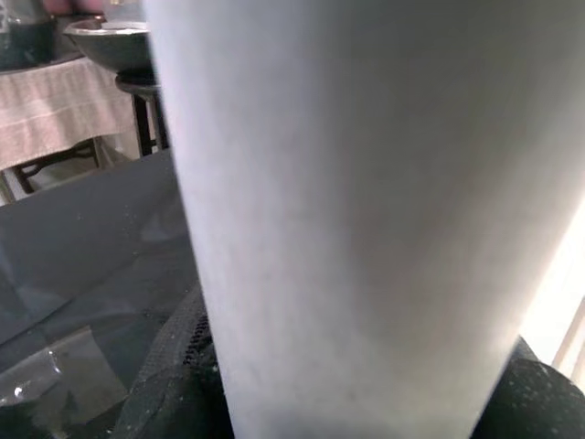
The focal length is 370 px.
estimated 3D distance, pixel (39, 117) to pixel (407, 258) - 97 cm
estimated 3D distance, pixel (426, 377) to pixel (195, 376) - 4 cm
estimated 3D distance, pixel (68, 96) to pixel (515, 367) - 98 cm
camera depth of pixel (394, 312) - 5 cm
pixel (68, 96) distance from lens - 83 cm
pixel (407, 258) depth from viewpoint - 5 cm
